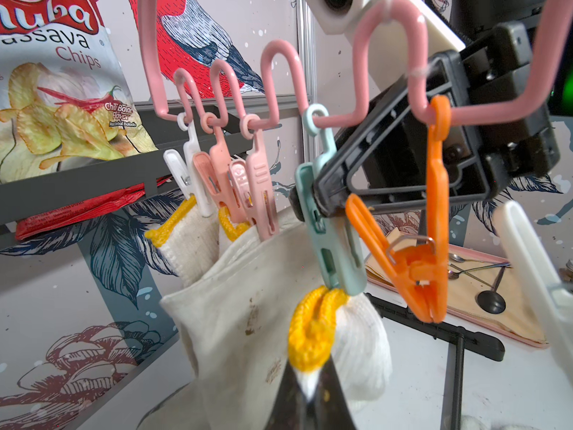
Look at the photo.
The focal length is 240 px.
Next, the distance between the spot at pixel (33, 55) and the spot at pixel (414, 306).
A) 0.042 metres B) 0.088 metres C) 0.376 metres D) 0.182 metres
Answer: C) 0.376 metres
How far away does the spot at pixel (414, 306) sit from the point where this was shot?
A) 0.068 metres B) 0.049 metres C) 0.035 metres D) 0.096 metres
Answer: D) 0.096 metres
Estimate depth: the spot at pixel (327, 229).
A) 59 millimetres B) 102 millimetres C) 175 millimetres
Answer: B) 102 millimetres
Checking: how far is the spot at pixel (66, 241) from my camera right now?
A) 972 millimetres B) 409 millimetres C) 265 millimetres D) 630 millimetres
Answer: B) 409 millimetres
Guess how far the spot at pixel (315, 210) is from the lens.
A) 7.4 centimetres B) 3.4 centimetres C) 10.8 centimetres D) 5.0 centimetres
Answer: C) 10.8 centimetres
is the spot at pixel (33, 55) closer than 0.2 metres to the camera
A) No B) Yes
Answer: A) No
